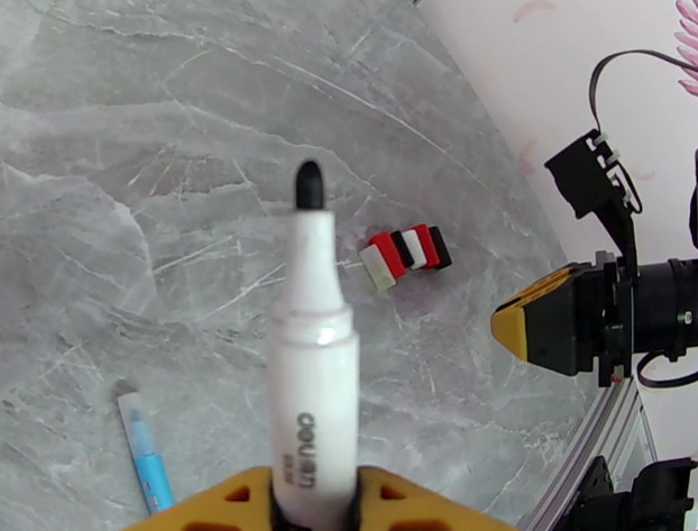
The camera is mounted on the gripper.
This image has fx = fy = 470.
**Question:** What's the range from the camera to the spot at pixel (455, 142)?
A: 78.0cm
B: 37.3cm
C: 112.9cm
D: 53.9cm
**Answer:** D

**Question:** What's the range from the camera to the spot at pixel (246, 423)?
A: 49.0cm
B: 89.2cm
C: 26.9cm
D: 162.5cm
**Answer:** C

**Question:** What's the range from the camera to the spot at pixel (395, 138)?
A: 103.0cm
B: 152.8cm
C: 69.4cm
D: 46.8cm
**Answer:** D

